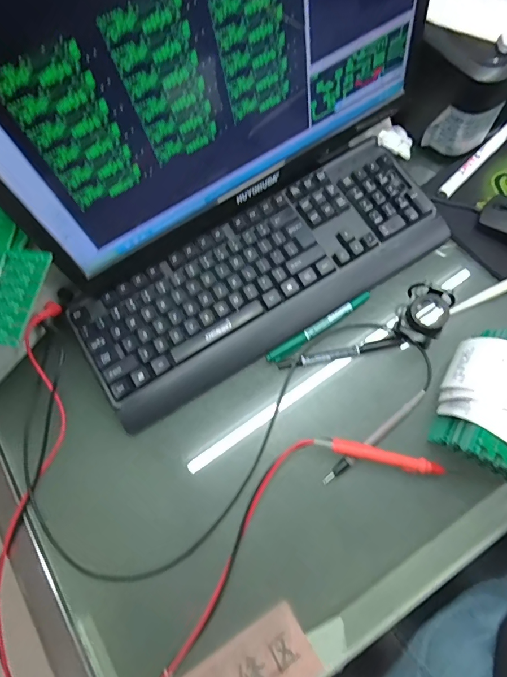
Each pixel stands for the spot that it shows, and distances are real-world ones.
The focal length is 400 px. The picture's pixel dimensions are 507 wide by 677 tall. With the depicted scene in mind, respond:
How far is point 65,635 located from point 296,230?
478mm

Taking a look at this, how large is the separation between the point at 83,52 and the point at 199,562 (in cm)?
44.2

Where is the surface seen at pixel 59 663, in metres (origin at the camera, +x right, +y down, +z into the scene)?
(-0.183, 0.306, 0.379)

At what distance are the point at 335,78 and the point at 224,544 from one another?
0.48 meters

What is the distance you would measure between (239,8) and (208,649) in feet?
1.79

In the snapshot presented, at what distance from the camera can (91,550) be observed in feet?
1.33

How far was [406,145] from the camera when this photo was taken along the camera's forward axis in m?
0.53

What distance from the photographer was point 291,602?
1.269 feet

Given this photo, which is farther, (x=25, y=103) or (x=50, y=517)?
(x=50, y=517)

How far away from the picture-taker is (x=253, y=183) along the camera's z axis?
0.44 m

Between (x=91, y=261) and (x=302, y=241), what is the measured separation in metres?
0.23

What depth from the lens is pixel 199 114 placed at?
35.4cm

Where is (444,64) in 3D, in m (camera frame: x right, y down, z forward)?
(0.212, -0.303, 0.445)

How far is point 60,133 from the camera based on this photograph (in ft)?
1.00

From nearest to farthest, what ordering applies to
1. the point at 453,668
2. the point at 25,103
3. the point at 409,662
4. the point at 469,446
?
the point at 25,103 → the point at 469,446 → the point at 453,668 → the point at 409,662

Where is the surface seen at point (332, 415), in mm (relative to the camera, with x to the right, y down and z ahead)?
(85, 83, 431)

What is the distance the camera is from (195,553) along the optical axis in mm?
405

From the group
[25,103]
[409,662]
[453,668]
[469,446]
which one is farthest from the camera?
[409,662]

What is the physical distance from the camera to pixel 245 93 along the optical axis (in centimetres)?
36.1

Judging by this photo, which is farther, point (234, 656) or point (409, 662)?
point (409, 662)

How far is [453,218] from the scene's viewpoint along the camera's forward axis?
500mm

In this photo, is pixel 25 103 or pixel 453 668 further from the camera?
pixel 453 668

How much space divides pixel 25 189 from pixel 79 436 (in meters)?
0.26
